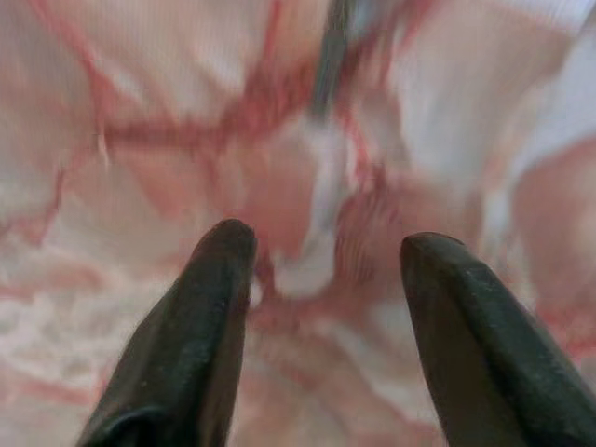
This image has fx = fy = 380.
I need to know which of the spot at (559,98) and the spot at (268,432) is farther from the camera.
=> For the spot at (559,98) versus the spot at (268,432), the deeper object is the spot at (268,432).
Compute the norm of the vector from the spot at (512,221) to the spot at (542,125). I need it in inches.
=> The distance from the spot at (512,221) to the spot at (542,125) is 1.2 in.
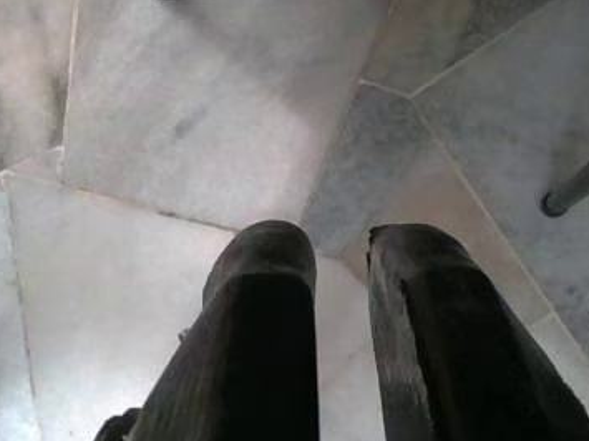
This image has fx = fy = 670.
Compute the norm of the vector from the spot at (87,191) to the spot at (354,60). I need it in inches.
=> The distance from the spot at (87,191) to the spot at (354,60) is 11.5 in.
